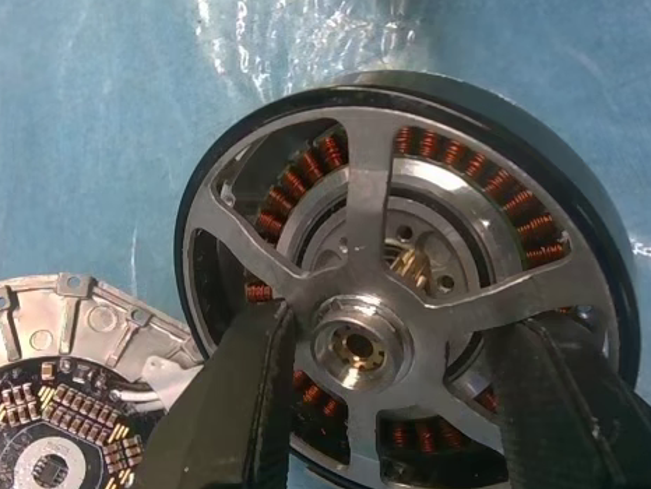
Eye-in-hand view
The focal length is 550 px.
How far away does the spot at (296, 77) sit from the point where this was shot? 7.8 inches
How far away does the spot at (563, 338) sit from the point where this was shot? 3.1 inches
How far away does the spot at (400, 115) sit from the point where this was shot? 3.2 inches
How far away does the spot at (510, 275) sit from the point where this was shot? 3.6 inches
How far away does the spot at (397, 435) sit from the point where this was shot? 4.7 inches
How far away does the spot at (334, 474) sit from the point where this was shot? 5.0 inches
